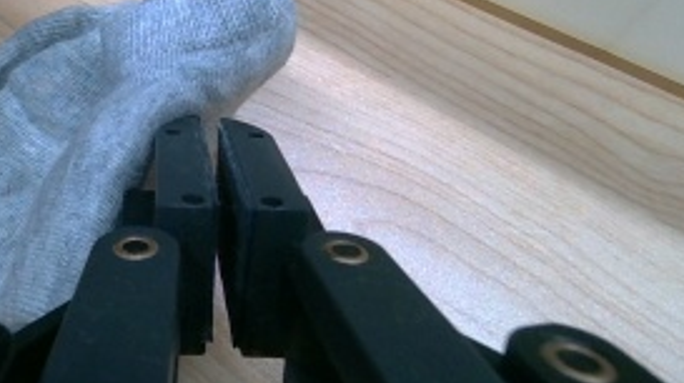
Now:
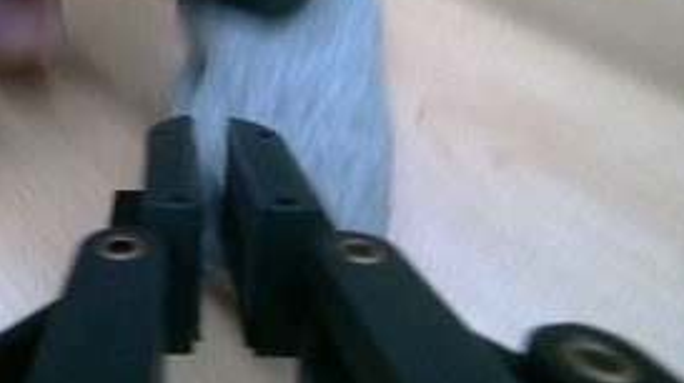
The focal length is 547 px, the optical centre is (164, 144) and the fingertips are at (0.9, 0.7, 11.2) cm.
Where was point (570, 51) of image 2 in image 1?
[432, 102]
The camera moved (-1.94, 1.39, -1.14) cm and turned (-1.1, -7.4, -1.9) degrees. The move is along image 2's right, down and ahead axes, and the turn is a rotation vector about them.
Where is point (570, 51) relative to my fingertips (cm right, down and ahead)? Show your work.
Match in image 1: (432, 102)
Lens distortion: small
Corrected for the turn = (432, 102) rotated by (1.1, 7.4, 1.9) degrees = (528, 99)
Disparity in y = 99 - 51 = 48 px
Pixels from centre = 99 - 144 = -45 px
Depth = (focal length * move down - pixels from centre * move ahead) / disparity = (547 * 1.39 - (-45) * (-1.14)) / 48 = (760.33 - 51.3) / 48 = 709.03 / 48 = 14.8 cm
Right of the camera = (x - centre x) * depth / focal length = (570 - 164) * 14.8 / 547 = 11.0 cm
Down from the camera = (y - centre y) * depth / focal length = (51 - 144) * 14.8 / 547 = -2.5 cm
Offset = (right, down, depth) - fingertips = (11.0, -2.5, 14.8) - (0.9, 0.7, 11.2) = (10.1, -3.2, 3.6) cm
Would the fingertips close on that exact spot? no
